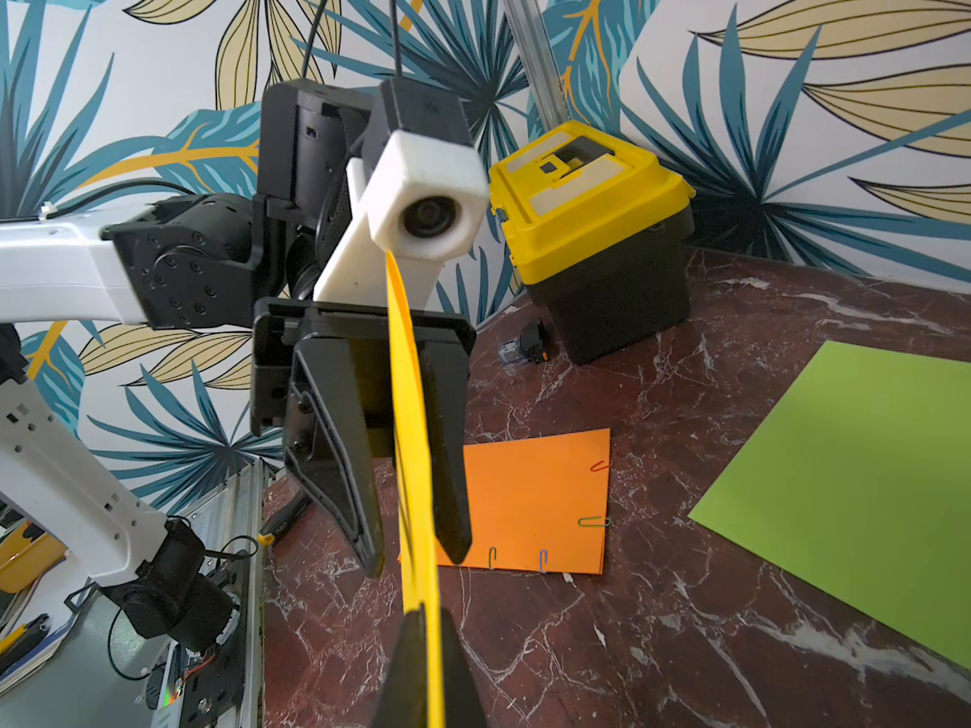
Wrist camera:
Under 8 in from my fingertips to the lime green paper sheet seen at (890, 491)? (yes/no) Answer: no
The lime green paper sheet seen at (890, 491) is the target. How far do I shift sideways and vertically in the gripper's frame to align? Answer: 12.4 in right, 4.2 in down
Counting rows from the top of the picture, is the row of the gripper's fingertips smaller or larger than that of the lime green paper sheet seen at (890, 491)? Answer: larger
